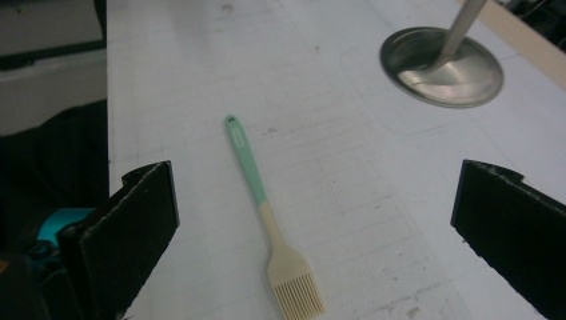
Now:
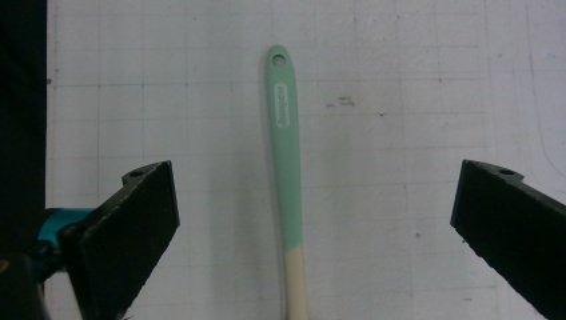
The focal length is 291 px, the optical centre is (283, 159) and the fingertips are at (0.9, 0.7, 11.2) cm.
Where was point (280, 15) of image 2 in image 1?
[228, 103]
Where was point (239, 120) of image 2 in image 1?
[217, 151]
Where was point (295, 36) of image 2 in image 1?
[238, 109]
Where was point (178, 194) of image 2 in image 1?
[178, 195]
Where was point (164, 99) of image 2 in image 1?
[175, 153]
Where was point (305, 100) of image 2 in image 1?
[250, 134]
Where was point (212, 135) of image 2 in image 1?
[204, 163]
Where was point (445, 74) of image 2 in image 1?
[318, 106]
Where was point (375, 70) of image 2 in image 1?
[282, 114]
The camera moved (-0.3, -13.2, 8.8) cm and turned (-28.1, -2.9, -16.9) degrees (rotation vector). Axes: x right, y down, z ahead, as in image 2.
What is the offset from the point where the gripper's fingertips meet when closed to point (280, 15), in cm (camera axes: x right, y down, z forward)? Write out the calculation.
Same point in image 1: (228, 103)
Lens distortion: small
Without the rotation = (228, 103) rotated by (28.1, 2.9, 16.9) degrees = (279, -90)
Parallax in y = -90 - 15 = -105 px
Pixels from centre = -90 - 159 = -249 px
Depth = (focal length × move down - pixels from centre × move ahead) / parallax = (291 × (-13.2) - (-249) × 8.8) / (-105) = (-3841.2 - (-2191.2)) / (-105) = -1650 / (-105) = 15.7 cm
Right of the camera = (x - centre x) × depth / focal length = (280 - 283) × 15.7 / 291 = -0.2 cm
Down from the camera = (y - centre y) × depth / focal length = (15 - 159) × 15.7 / 291 = -7.8 cm
From the fingertips = (right, down, depth) - fingertips = (-0.2, -7.8, 15.7) - (0.9, 0.7, 11.2) = (-1.1, -8.5, 4.5) cm
Between the fingers? no
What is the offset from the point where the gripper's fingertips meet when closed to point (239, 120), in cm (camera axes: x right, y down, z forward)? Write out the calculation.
Same point in image 1: (217, 151)
Lens distortion: small
Without the rotation = (217, 151) rotated by (28.1, 2.9, 16.9) degrees = (252, -25)
Parallax in y = -25 - 120 = -145 px
Pixels from centre = -25 - 159 = -184 px
Depth = (focal length × move down - pixels from centre × move ahead) / parallax = (291 × (-13.2) - (-184) × 8.8) / (-145) = (-3841.2 - (-1619.2)) / (-145) = -2222 / (-145) = 15.3 cm
Right of the camera = (x - centre x) × depth / focal length = (239 - 283) × 15.3 / 291 = -2.3 cm
Down from the camera = (y - centre y) × depth / focal length = (120 - 159) × 15.3 / 291 = -2.1 cm
From the fingertips = (right, down, depth) - fingertips = (-2.3, -2.1, 15.3) - (0.9, 0.7, 11.2) = (-3.2, -2.8, 4.1) cm
Between the fingers? no
